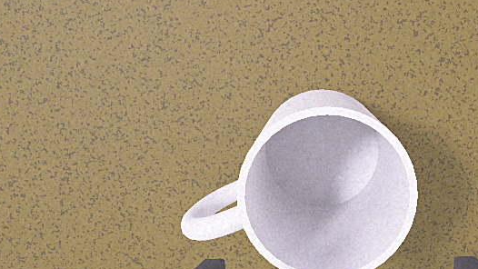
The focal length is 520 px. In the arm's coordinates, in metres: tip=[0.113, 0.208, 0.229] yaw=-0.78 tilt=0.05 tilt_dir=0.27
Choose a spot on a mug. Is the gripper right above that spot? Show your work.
Mug: pixel (317, 191)
Spot straight below the gripper: (326, 169)
Offset right in the picture ≈ -0.006 m
Offset up in the picture ≈ -0.013 m
Picture right, in the arm's axes = (cos(yaw), sin(yaw)) = (cos(-0.78), sin(-0.78)) = (0.711, -0.703)
Picture up, in the arm's axes = (-sin(yaw), cos(yaw)) = (0.703, 0.711)
Move = offset right × picture right + offset up × picture up = -0.006 × (0.711, -0.703) + (-0.013) × (0.703, 0.711) = (-0.013, -0.005) m
Goal = tip + move = (0.113, 0.208) + (-0.013, -0.005) = (0.100, 0.203) m
Distance to move = √((-0.013)² + (-0.005)²) = 0.014 m
Lined up (within 0.02 m)? 0.014 < 0.02, so yes
